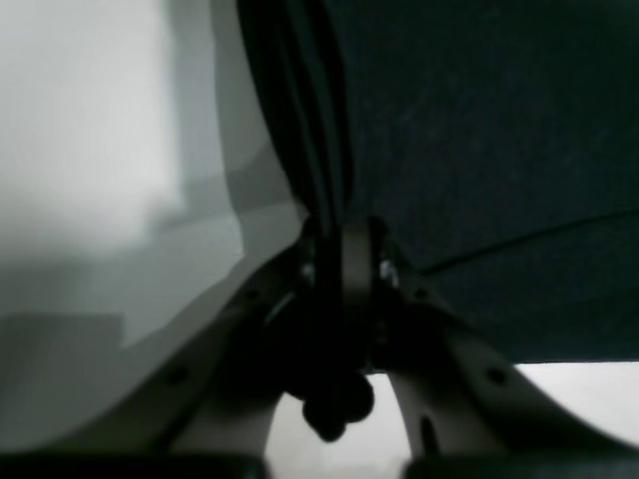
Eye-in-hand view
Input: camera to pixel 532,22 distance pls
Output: 13.9 centimetres
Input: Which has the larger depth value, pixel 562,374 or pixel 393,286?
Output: Pixel 562,374
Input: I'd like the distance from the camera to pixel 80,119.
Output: 12.3 centimetres
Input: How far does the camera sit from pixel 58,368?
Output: 12.6 centimetres
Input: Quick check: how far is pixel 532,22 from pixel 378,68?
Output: 7.0 centimetres
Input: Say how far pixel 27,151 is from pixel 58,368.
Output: 7.3 centimetres
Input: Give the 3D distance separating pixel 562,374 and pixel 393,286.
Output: 10.9 centimetres
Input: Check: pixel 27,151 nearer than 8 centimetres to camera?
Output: No
